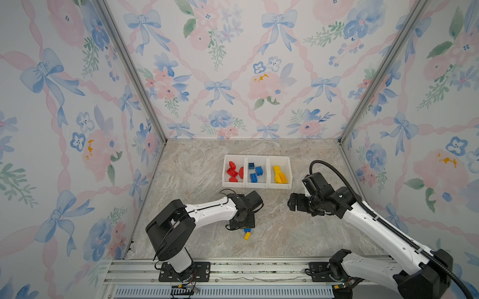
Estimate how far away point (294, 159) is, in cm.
113.4
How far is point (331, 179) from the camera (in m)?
1.043
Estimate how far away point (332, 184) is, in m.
1.022
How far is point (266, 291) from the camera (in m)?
0.719
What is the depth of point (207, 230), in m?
0.863
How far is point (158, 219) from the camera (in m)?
0.481
